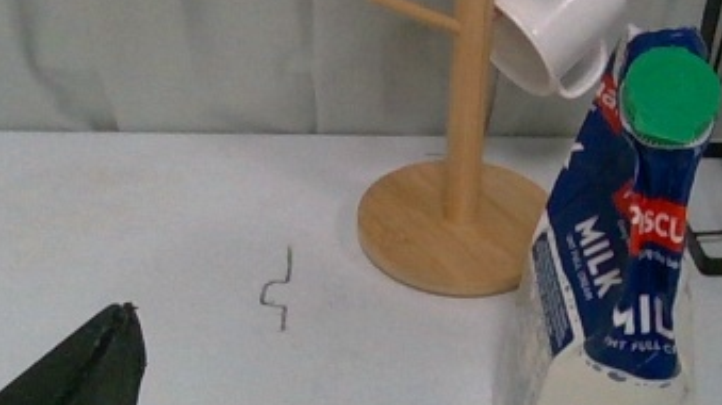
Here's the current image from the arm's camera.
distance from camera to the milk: 31.0 centimeters
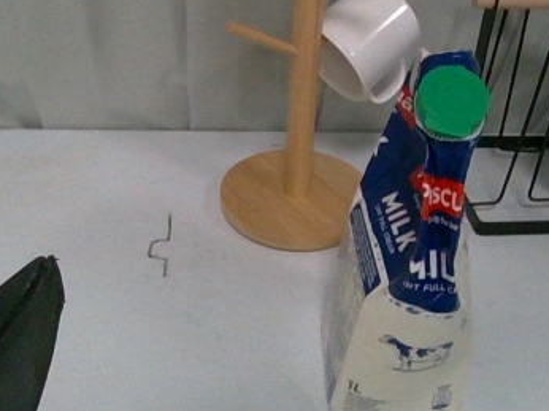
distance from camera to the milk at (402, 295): 29.0 centimeters
